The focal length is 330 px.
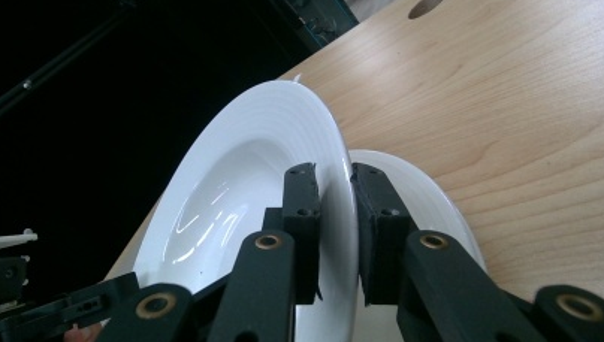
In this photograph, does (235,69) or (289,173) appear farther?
(235,69)

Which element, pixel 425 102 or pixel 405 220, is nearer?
pixel 405 220

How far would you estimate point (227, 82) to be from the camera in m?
1.489

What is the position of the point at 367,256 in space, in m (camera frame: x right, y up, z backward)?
(0.016, -0.021, -0.081)

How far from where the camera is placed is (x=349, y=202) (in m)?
0.092

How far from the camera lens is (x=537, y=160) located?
165 millimetres

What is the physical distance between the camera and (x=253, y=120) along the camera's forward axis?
193 mm

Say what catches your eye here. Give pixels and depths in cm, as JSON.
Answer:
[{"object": "plate", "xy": [236, 188], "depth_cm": 21.3}]

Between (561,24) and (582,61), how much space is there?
1.74 inches

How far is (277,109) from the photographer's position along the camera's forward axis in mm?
174

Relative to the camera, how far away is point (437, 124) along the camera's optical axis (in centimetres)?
23.1

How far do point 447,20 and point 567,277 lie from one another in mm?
266

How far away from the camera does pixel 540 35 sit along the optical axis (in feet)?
0.712

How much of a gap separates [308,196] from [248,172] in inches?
4.90

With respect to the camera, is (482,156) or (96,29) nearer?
(482,156)

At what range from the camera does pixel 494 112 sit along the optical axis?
20.4 centimetres

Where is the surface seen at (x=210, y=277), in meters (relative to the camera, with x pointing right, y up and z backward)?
(-0.059, -0.068, -0.207)

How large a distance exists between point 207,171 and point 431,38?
0.803ft
